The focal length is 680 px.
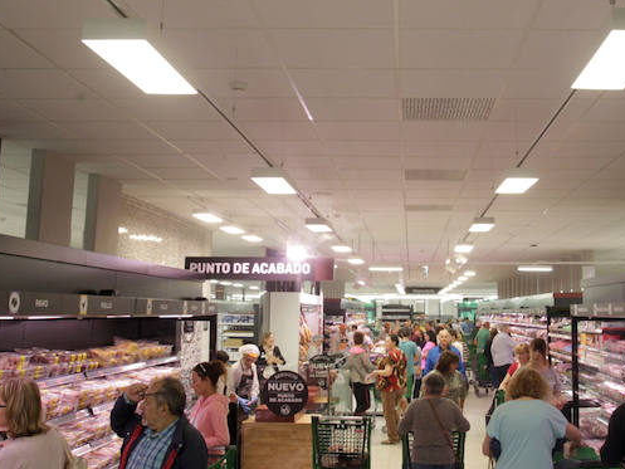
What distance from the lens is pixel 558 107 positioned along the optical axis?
22.2 feet

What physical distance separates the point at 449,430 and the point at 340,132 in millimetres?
3766

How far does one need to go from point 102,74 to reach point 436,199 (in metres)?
7.26

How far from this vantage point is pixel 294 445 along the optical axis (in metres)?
7.78

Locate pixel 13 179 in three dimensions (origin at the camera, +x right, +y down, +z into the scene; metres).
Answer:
(-4.72, -0.91, 11.63)

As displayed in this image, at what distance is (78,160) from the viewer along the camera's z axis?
1029cm

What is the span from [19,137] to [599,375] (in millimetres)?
7908

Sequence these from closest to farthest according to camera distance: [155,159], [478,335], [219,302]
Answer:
[155,159] → [219,302] → [478,335]

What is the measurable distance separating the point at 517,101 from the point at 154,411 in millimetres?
4658

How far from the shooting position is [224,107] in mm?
7415

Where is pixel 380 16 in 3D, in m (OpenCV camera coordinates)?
(0.50, -1.60, 4.91)

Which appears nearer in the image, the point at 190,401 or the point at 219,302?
the point at 190,401

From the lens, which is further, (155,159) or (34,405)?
(155,159)

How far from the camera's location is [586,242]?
18.6m

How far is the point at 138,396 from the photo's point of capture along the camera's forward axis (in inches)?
188

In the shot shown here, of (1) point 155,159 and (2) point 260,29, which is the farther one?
(1) point 155,159

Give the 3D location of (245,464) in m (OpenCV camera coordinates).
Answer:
(-0.72, 2.57, 7.89)

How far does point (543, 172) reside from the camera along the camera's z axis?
9.83 meters

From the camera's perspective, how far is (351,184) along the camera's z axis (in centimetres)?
1126

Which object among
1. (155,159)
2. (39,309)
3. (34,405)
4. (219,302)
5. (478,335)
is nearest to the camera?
(34,405)

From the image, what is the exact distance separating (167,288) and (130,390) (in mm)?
4586

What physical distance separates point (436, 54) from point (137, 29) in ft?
8.15

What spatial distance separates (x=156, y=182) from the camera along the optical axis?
38.7 feet
